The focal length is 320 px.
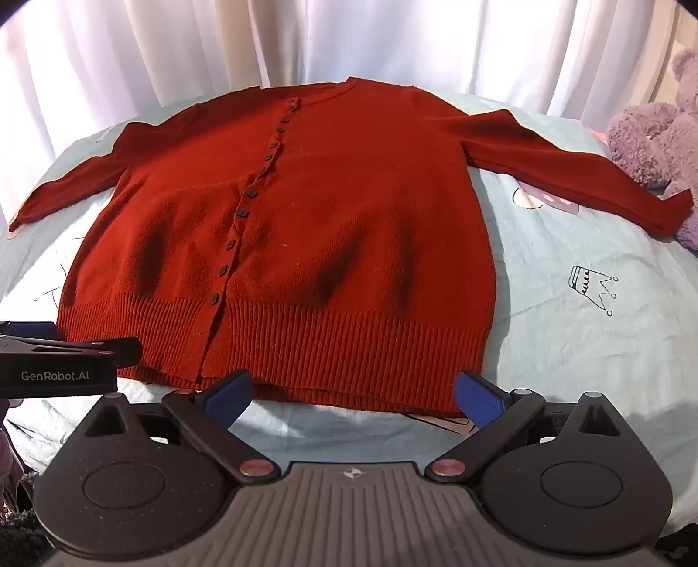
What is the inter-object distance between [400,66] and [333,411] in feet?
2.003

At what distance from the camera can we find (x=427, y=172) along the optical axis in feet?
1.074

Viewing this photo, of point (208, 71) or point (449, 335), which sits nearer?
point (449, 335)

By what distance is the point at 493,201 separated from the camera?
0.327 meters

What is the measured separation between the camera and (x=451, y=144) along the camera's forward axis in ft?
1.171

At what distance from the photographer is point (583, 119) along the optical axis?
0.532 m

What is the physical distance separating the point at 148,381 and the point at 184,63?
0.600 meters

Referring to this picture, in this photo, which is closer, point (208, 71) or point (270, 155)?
point (270, 155)

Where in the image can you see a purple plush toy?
[655, 139]

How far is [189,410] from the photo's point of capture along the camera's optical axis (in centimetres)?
7.6

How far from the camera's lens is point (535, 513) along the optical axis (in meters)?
0.040

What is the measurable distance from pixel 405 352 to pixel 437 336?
2.8 cm

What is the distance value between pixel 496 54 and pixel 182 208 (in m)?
0.606

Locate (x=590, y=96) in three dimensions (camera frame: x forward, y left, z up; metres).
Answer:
(0.470, -0.525, 0.446)

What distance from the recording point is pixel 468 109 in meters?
0.420

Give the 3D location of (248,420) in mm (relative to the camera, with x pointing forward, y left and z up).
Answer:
(218, 78, -90)

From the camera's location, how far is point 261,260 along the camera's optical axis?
0.266m

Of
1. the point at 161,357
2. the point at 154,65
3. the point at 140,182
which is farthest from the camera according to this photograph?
the point at 154,65
